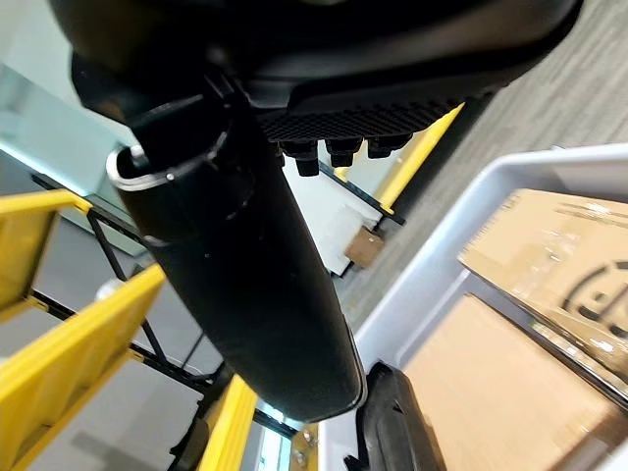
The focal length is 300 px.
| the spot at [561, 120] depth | 111.4 cm |
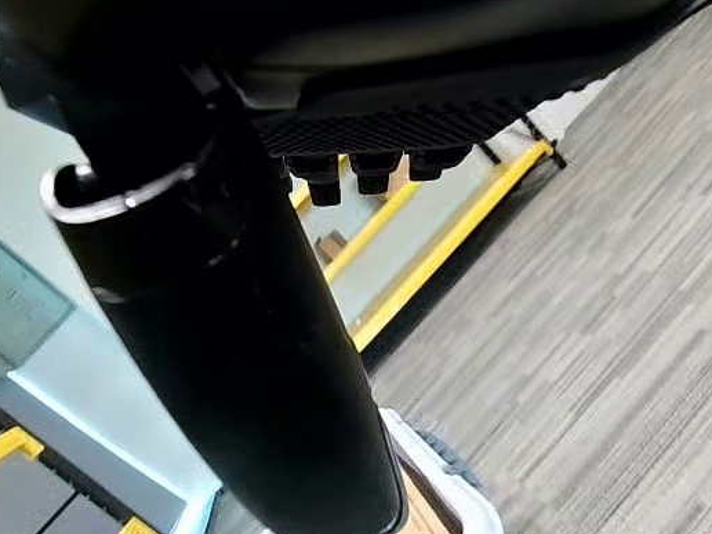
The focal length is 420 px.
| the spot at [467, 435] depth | 117.3 cm |
